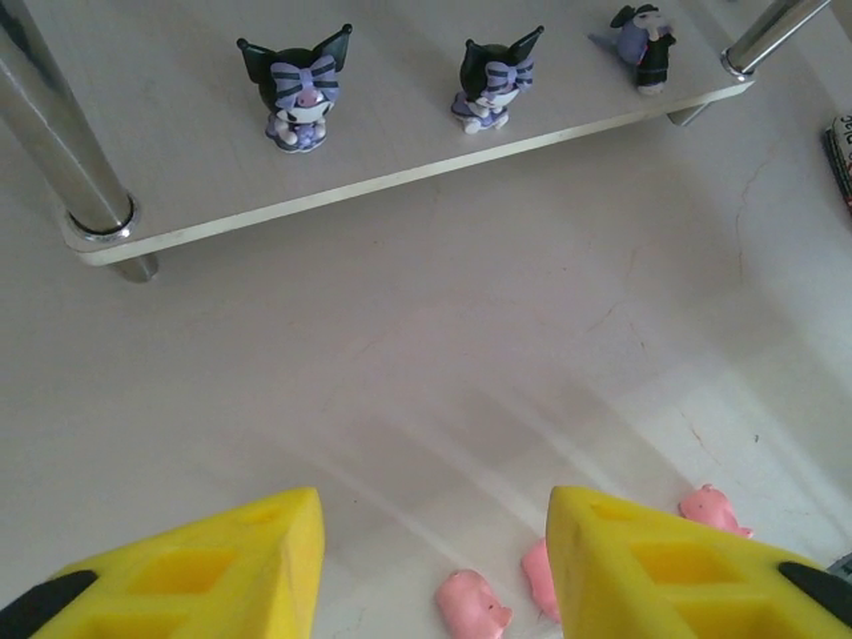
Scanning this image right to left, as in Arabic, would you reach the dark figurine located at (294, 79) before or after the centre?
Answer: after
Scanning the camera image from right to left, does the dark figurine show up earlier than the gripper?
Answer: no
